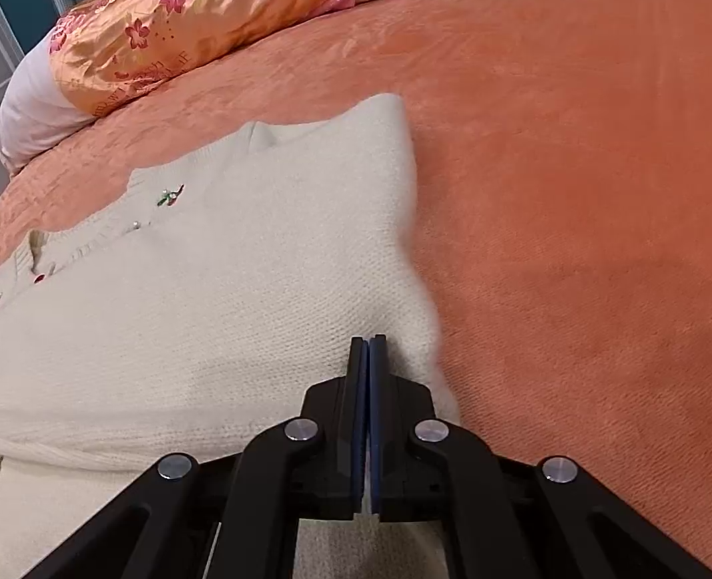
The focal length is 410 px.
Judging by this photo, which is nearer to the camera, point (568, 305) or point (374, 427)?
point (374, 427)

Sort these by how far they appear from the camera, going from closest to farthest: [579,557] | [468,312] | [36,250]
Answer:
[579,557] → [468,312] → [36,250]

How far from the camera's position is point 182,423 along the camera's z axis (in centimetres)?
12.4

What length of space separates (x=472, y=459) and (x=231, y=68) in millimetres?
567

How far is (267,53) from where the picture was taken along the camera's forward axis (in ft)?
1.543

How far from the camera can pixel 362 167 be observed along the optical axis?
0.169 metres

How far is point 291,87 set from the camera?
33.7cm

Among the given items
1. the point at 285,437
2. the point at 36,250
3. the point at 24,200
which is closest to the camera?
the point at 285,437

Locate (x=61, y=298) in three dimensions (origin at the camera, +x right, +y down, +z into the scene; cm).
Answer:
(-17.0, 1.0, 19.4)

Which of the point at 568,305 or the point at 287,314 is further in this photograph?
the point at 287,314

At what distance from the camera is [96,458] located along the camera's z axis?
5.10 inches

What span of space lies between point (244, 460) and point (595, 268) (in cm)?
12.0

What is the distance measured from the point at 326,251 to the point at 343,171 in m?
0.044

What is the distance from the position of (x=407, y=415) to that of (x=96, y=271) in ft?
0.630

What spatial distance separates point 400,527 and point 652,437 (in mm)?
70

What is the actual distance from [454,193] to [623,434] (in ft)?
0.392

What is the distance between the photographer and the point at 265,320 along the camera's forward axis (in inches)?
5.59

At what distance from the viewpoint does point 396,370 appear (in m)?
0.117

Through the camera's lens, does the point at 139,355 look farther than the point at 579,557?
Yes

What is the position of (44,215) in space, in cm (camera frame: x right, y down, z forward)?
(-38.5, -7.9, 39.6)

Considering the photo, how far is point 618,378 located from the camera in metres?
0.098

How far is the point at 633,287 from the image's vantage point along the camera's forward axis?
0.112 metres

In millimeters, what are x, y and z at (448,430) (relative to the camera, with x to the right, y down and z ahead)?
(19, 30, 82)
